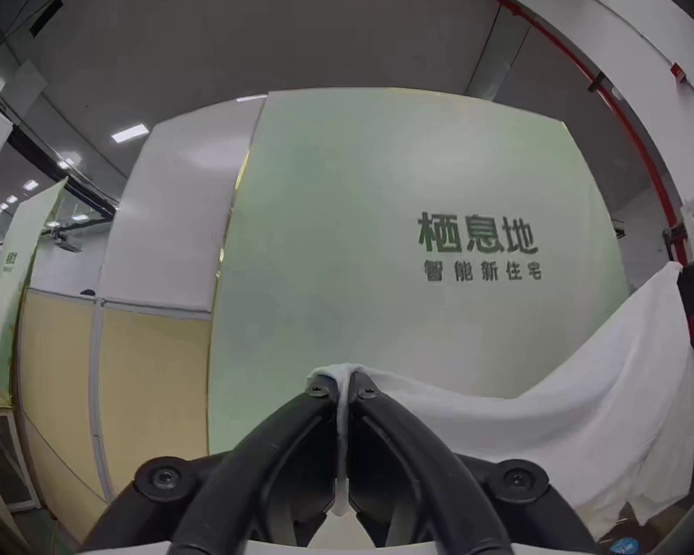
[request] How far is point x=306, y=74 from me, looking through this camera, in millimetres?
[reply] Roughly 2798 mm
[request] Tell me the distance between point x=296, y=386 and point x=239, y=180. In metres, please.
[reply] Roughly 0.485 m
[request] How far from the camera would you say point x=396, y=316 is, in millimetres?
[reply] Roughly 445 mm
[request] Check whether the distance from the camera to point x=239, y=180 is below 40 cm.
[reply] No
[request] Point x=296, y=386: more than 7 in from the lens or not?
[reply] Yes
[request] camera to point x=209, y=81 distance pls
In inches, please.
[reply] Roughly 102.8 in
